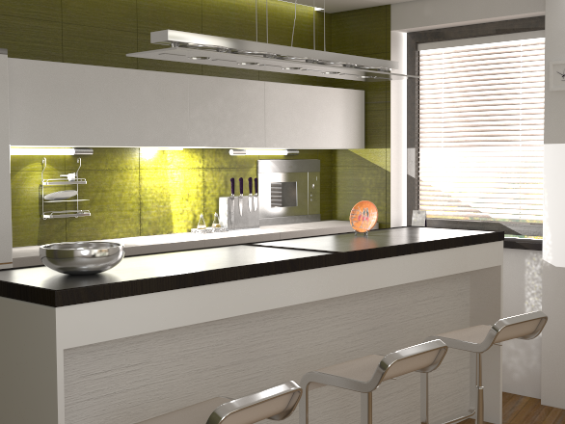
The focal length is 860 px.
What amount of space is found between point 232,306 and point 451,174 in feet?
10.3

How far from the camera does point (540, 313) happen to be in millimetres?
3869

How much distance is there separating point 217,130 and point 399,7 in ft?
5.82

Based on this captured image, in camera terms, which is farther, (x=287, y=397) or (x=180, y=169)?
(x=180, y=169)

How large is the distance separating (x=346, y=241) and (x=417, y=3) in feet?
7.68

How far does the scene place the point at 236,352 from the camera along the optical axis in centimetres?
367

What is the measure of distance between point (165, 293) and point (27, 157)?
6.41ft

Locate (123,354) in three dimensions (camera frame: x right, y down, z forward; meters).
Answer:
(-0.60, 0.54, 3.24)

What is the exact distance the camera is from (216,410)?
2445mm

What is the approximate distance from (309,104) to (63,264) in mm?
3081

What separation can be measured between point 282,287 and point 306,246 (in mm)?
650

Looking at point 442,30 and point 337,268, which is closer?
point 337,268

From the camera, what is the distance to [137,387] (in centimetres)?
329

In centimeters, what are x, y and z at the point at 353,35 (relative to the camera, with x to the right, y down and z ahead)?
(53, -132, 639)

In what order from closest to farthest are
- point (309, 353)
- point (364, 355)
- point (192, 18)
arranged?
point (309, 353) → point (364, 355) → point (192, 18)

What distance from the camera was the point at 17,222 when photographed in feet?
15.4

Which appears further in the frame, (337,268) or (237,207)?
(237,207)

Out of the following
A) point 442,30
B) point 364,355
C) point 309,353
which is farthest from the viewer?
point 442,30

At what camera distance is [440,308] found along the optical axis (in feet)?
15.9

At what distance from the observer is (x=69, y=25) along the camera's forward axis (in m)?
4.86

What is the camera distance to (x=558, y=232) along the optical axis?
5232 millimetres

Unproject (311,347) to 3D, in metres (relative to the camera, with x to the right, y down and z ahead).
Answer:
(0.14, 0.64, 4.03)

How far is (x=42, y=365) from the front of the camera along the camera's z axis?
2854 mm
